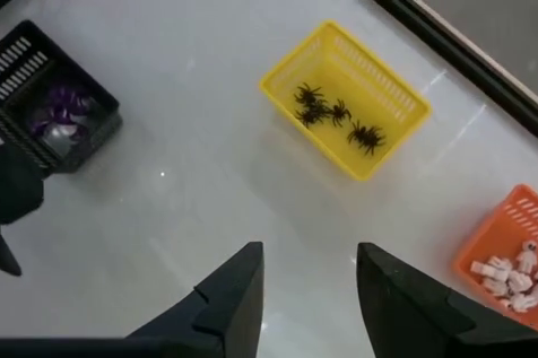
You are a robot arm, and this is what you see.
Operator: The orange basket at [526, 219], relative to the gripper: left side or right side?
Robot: right
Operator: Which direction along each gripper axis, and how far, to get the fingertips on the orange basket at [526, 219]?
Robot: 24.9 cm right, 10.1 cm down, 26.5 cm forward.
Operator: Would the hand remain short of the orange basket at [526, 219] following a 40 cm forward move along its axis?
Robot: Nope.
